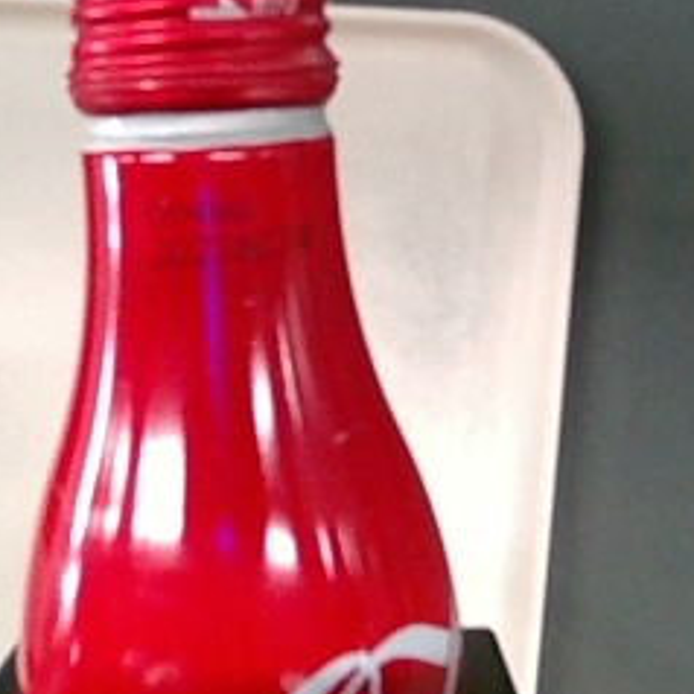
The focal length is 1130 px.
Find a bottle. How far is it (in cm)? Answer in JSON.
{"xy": [240, 622], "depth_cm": 10.4}
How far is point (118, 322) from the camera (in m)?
0.109
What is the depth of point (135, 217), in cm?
10.6
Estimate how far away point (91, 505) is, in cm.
11.0
